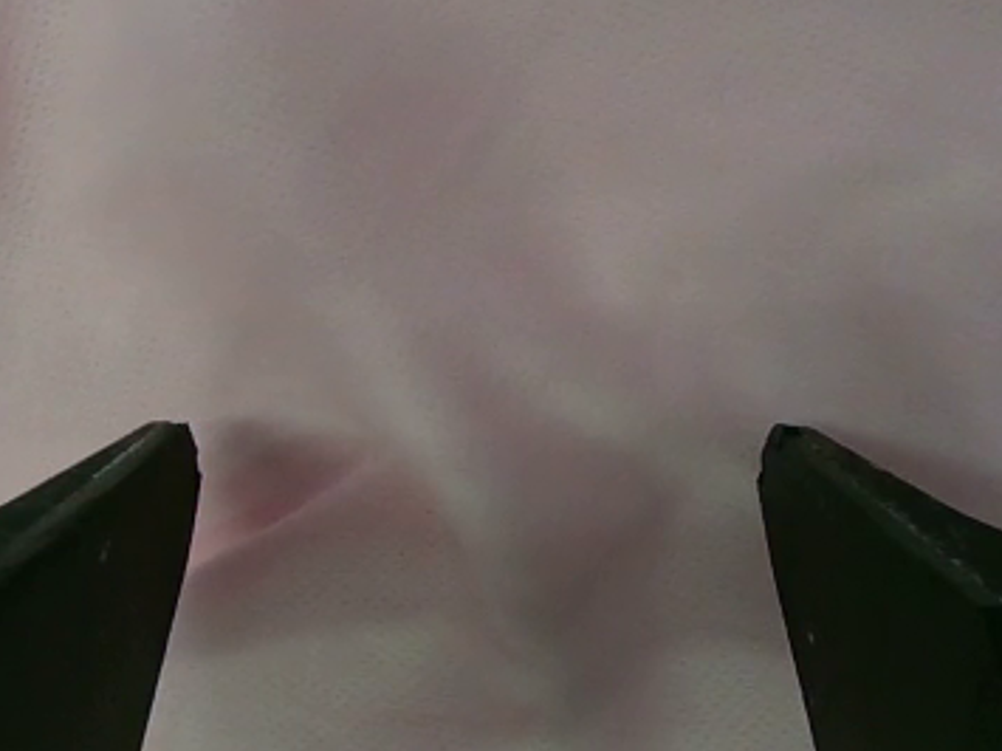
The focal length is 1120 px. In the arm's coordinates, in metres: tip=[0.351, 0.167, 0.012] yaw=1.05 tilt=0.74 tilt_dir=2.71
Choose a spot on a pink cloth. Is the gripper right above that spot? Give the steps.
Pink cloth: pixel (512, 187)
Going straight down, the gripper lands at: (478, 436)
Offset right in the image ≈ 0.004 m
Offset up in the image ≈ 0.035 m
Image right, in the arm's axes = (cos(yaw), sin(yaw)) = (cos(1.05), sin(1.05)) = (0.498, 0.867)
Image up, in the arm's axes = (-sin(yaw), cos(yaw)) = (-0.867, 0.498)
Move = offset right · image right + offset up · image up = 0.004 · (0.498, 0.867) + 0.035 · (-0.867, 0.498) = (-0.028, 0.021) m
Target = tip + move = (0.351, 0.167) + (-0.028, 0.021) = (0.323, 0.188) m
Length of the move = √((-0.028)² + 0.021²) = 0.035 m
Lined up (within 0.02 m)? 0.035 ≥ 0.02, so no
